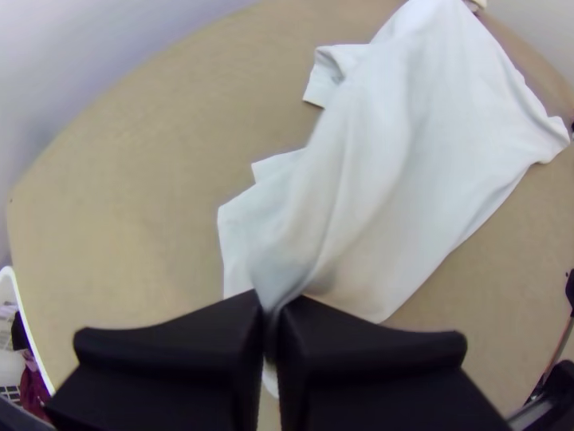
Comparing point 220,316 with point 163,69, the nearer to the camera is point 220,316.
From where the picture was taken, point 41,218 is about twenty-nine centimetres away.
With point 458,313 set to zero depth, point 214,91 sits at twelve centimetres.
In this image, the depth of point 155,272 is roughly twenty-six centimetres.
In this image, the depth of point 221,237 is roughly twenty-six centimetres.
